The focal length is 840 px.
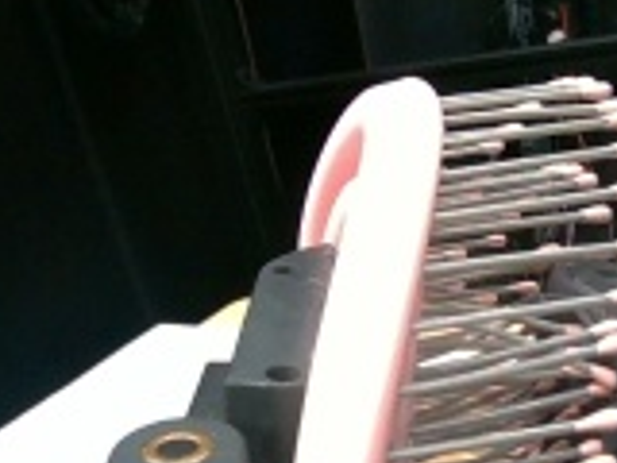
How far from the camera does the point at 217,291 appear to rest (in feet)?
5.660

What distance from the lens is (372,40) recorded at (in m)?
1.547

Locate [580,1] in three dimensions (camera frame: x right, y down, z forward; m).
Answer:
(0.652, -0.547, 2.000)

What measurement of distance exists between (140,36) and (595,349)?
5.103 feet

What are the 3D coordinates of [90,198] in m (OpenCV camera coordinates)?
(-0.376, -0.055, 1.505)

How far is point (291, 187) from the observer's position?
1.712 metres

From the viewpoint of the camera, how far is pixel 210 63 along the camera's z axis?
62.28 inches

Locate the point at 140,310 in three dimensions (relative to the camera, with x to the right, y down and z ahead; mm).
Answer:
(-311, 151, 1596)

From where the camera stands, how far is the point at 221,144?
5.401ft

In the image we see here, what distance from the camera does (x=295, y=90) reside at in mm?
1511

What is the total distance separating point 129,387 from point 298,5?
1.070 meters

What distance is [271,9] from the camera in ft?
5.165

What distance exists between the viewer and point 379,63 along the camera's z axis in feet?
5.129

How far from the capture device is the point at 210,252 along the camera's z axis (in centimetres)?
170.2

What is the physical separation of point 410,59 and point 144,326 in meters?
0.723
